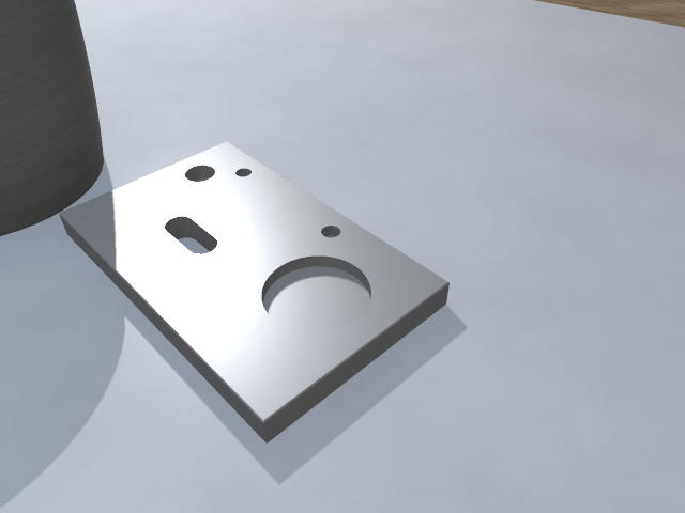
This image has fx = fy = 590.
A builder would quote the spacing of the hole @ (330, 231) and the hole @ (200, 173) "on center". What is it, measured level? 8.6 cm
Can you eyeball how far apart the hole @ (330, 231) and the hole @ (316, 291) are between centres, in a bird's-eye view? 4.0 cm
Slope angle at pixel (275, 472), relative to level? 0°
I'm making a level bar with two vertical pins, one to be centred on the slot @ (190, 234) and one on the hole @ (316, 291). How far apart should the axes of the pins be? 7.1 cm
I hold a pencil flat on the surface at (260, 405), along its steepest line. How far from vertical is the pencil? 90°
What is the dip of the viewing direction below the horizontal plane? 41°
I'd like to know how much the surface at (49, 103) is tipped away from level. 86°
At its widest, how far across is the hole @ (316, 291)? 4.6 cm
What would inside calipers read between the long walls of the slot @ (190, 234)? 1.3 cm
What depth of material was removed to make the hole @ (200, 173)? 0.9 cm
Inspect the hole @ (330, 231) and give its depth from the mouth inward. 0.6 cm
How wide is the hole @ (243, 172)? 0.8 cm
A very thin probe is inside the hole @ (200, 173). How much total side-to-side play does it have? 1.6 cm
